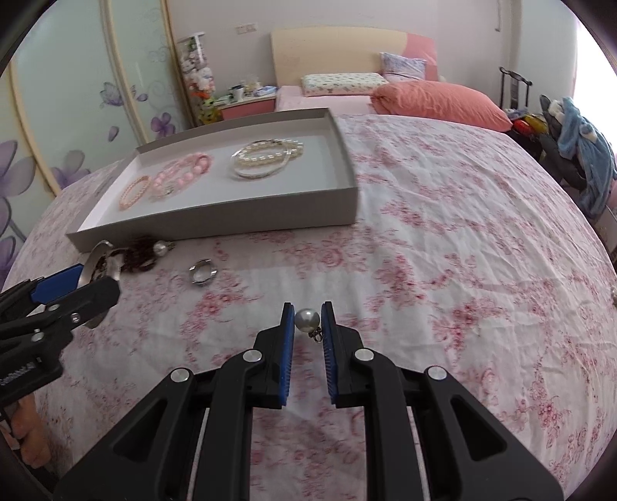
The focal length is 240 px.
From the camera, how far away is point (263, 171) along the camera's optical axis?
9.50 inches

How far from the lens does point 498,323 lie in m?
0.114

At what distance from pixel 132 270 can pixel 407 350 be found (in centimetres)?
22.1

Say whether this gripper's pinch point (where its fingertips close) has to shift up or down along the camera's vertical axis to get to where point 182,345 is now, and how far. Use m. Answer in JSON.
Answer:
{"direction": "down", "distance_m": 0.024}

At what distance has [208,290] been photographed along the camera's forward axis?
0.504 ft

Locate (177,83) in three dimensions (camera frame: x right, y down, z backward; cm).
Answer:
(-117.9, -150.8, -150.9)

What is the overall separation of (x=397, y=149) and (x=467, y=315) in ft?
0.719

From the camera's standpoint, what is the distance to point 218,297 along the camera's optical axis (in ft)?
0.491

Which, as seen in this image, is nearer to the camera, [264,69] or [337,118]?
[337,118]

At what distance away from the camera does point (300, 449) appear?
0.087 meters

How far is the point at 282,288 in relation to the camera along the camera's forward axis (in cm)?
15.1

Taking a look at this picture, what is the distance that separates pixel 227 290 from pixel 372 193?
0.484 ft

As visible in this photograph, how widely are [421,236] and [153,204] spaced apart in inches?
10.91

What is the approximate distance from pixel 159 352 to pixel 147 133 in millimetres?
1761

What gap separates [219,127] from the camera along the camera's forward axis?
30.1 centimetres

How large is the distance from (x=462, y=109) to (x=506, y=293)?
113.6cm

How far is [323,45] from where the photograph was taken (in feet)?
4.724

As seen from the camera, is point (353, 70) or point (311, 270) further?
point (353, 70)

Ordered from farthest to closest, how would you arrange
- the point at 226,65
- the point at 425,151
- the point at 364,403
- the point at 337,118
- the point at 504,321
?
1. the point at 226,65
2. the point at 337,118
3. the point at 425,151
4. the point at 504,321
5. the point at 364,403

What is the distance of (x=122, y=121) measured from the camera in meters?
0.977

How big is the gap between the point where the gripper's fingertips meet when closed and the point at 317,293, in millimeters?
21

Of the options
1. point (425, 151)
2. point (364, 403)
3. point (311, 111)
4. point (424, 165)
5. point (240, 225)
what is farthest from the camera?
point (311, 111)

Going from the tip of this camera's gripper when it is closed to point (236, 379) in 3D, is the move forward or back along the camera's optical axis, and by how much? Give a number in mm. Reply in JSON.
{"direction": "back", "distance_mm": 64}

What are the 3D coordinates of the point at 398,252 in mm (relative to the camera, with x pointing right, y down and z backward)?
(64, 2, -160)

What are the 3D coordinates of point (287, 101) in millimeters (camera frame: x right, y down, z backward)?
(-142, -1023, -1404)

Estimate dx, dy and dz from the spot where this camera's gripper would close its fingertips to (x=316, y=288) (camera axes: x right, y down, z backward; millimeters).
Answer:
(4, -12, -19)

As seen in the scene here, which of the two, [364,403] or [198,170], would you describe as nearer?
[364,403]
